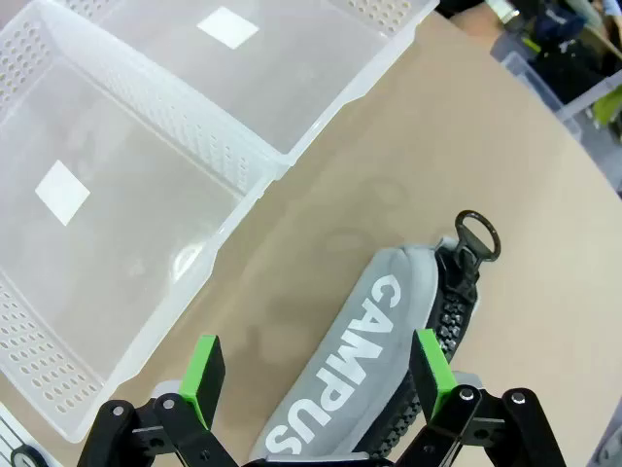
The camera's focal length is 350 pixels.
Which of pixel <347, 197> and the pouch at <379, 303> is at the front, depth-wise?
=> the pouch at <379, 303>
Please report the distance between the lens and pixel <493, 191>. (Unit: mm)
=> 302mm
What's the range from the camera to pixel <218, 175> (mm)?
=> 261mm
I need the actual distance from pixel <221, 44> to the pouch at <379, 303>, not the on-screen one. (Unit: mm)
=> 258mm
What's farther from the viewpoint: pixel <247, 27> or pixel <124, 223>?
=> pixel <247, 27>
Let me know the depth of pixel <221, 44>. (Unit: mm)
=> 279mm
